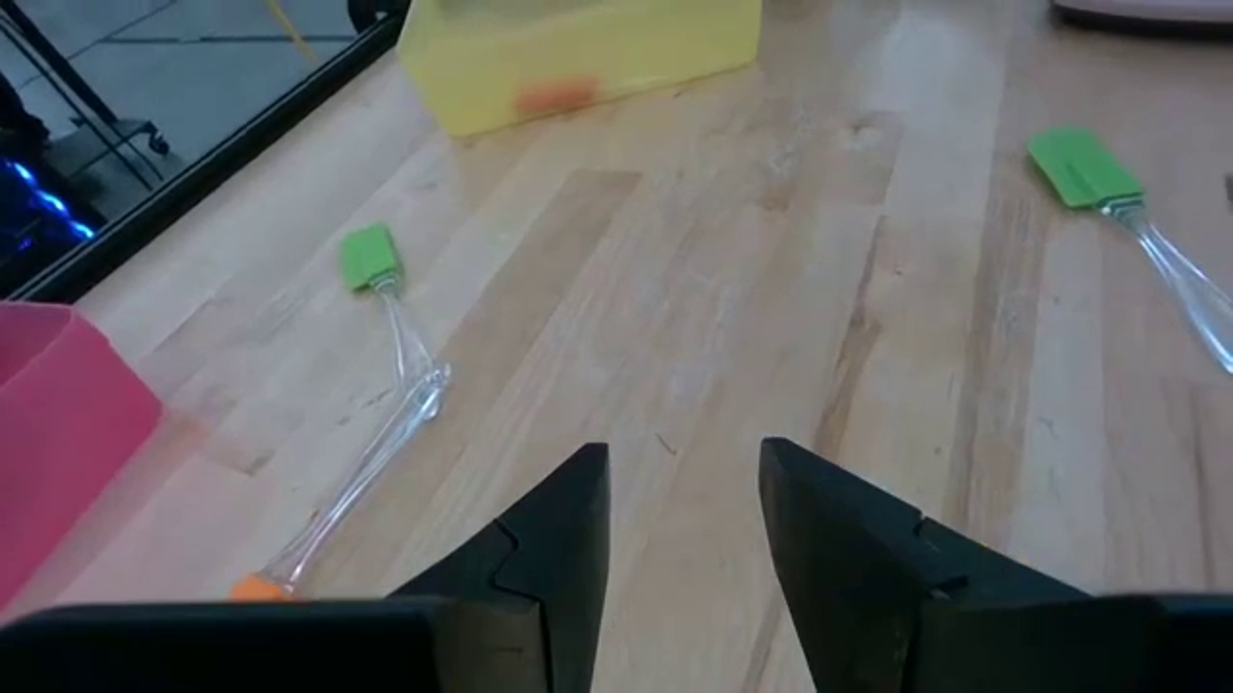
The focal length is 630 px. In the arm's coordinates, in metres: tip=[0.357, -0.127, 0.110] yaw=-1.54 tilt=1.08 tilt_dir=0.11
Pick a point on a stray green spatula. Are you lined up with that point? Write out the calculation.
Stray green spatula: at (1099, 185)
Going straight down, the gripper lands at: (707, 665)
Offset right in the image ≈ 0.205 m
Offset up in the image ≈ 0.200 m
Image right, in the arm's axes = (cos(yaw), sin(yaw)) = (cos(-1.54), sin(-1.54)) = (0.031, -1.000)
Image up, in the arm's axes = (-sin(yaw), cos(yaw)) = (1.000, 0.031)
Move = offset right · image right + offset up · image up = 0.205 · (0.031, -1.000) + 0.200 · (1.000, 0.031) = (0.206, -0.199) m
Target = tip + move = (0.357, -0.127) + (0.206, -0.199) = (0.563, -0.326) m
Length of the move = √(0.206² + (-0.199)²) = 0.286 m
Lined up (within 0.02 m)? 0.286 ≥ 0.02, so no
